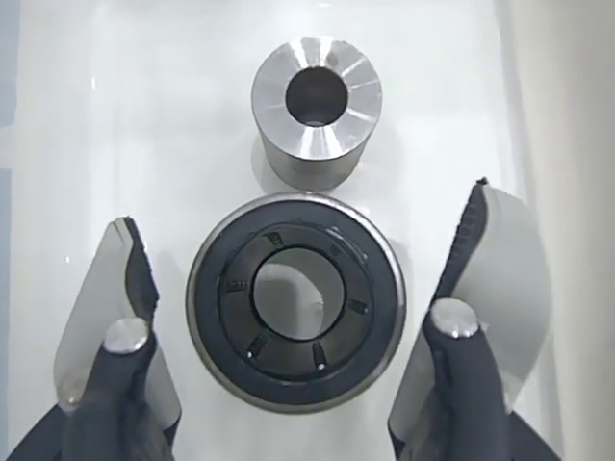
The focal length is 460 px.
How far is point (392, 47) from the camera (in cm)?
18.8
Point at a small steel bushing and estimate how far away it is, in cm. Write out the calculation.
Location: (315, 112)
Opposite edges: (254, 82), (367, 138)
Size in pixels = √((367 − 254)² + (138 − 82)²) = 126 px
Actual size ≈ 3.7 cm
Depth = focal length × actual size / size in pixels = 460 × 3.7 / 126 = 13.5 cm
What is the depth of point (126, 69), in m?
0.189
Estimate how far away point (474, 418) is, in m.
0.071
